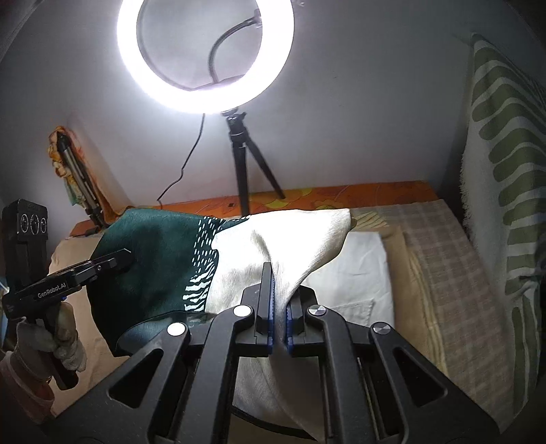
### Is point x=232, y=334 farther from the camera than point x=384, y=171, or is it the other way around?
point x=384, y=171

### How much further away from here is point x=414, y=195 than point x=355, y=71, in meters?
0.117

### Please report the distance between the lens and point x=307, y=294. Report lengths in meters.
0.091

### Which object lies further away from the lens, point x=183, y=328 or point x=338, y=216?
point x=338, y=216

